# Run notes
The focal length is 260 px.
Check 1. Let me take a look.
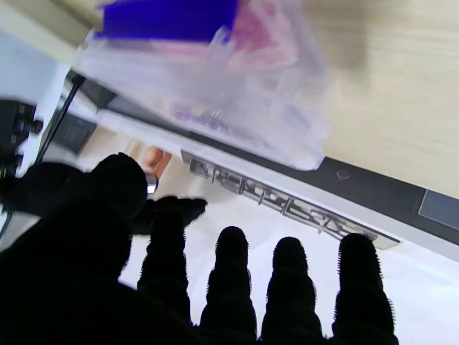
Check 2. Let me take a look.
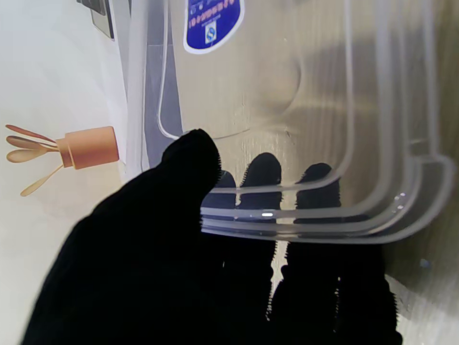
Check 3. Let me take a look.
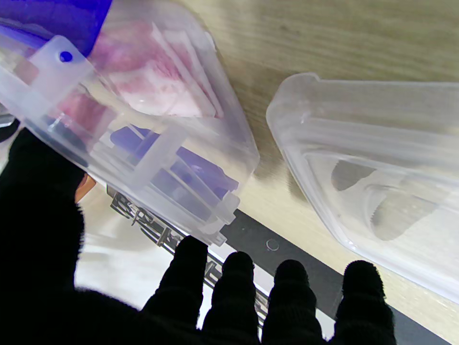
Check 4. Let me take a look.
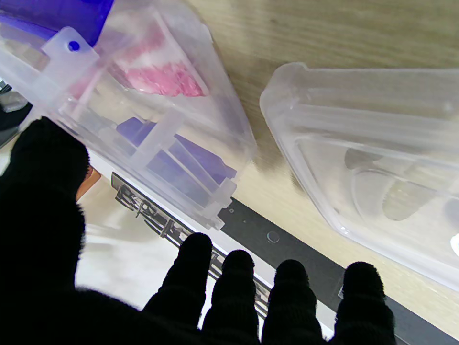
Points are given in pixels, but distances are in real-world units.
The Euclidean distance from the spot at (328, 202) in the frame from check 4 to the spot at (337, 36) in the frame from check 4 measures 10.6cm.
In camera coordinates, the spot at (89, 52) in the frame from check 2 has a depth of 40.1cm.
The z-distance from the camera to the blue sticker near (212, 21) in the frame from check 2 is 20.0cm.
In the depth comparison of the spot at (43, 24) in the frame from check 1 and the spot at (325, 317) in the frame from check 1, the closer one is the spot at (43, 24) in the frame from check 1.
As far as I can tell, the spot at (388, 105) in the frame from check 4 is 8.4cm from the camera.
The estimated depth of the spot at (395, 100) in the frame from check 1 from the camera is 18.9cm.
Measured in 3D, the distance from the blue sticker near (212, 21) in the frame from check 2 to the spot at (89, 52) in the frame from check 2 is 30.2cm.
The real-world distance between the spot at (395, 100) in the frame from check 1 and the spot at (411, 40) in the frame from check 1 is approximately 6.3cm.
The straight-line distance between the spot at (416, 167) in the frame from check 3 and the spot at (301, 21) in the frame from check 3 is 6.0cm.
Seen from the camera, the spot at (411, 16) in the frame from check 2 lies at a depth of 8.9cm.
